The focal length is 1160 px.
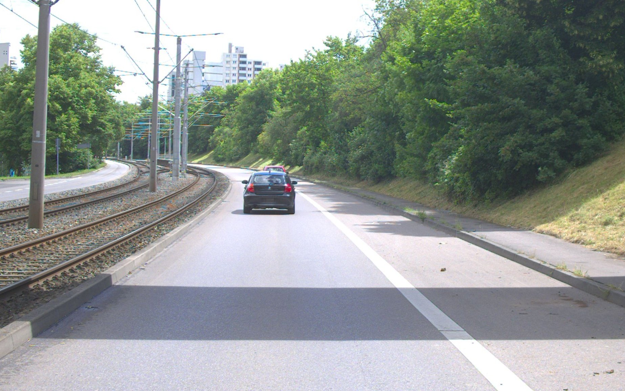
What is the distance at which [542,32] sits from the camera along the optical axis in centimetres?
3408

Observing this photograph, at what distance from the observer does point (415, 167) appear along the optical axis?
52239 mm

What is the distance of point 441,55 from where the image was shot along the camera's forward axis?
141 ft

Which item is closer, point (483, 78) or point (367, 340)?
point (367, 340)

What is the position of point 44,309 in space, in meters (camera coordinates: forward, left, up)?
(12.50, 2.88, -1.22)

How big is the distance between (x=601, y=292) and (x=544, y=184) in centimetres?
1801

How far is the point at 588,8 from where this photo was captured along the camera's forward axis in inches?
1368

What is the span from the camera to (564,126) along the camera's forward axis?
30893 millimetres

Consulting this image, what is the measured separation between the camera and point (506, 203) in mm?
34079

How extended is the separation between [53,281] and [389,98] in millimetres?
53960

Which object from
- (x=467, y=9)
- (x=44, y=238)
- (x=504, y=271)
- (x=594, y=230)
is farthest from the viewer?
(x=467, y=9)

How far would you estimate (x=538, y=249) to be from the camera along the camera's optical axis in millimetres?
21824

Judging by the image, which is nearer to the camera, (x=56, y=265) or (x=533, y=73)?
(x=56, y=265)

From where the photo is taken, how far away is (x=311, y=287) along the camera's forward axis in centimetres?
1597

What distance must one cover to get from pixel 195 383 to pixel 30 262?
474 inches

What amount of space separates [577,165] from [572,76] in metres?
2.41

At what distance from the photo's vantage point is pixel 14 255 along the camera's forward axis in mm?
20322

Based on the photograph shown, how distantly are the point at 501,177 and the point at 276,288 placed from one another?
19.1 m

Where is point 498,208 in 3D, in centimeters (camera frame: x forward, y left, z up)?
(3395, -543, -36)

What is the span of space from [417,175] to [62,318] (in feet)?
138

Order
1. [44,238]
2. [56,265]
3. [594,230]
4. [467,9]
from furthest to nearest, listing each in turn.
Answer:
[467,9] → [44,238] → [594,230] → [56,265]

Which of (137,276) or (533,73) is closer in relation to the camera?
(137,276)

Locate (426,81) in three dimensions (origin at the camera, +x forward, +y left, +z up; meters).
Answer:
(43.91, -4.30, 4.26)
